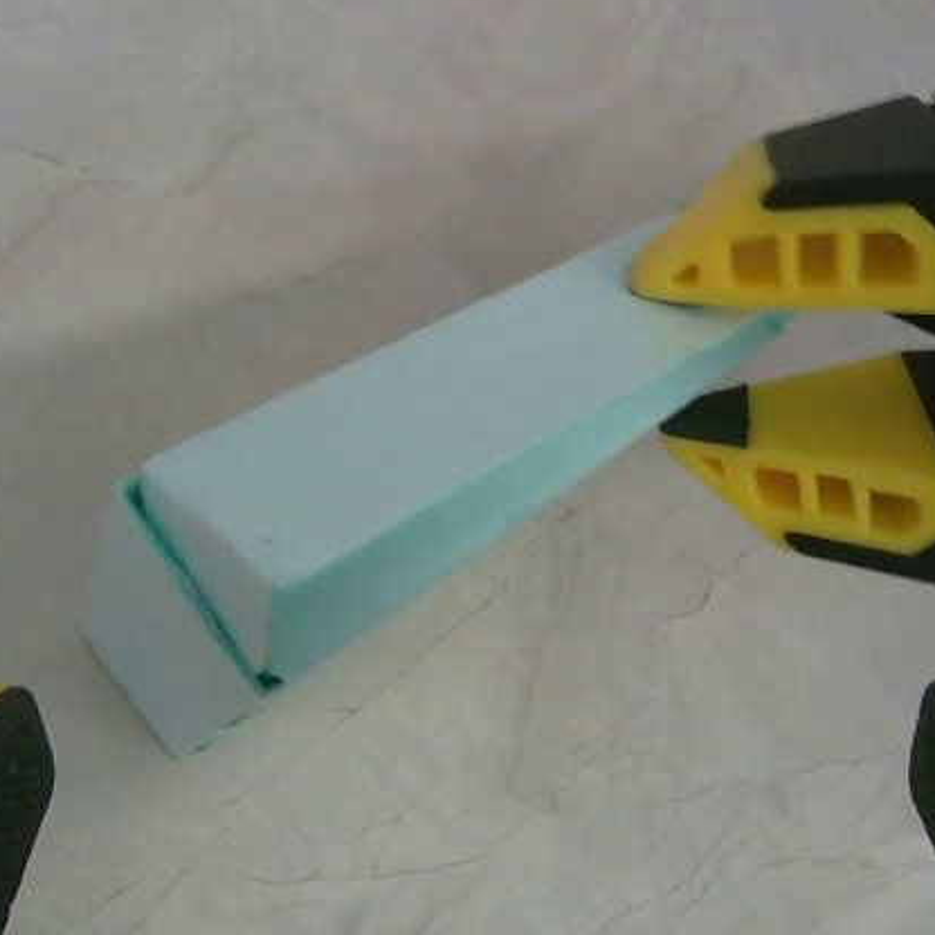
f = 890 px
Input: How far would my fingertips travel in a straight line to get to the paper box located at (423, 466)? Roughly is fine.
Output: 5 cm
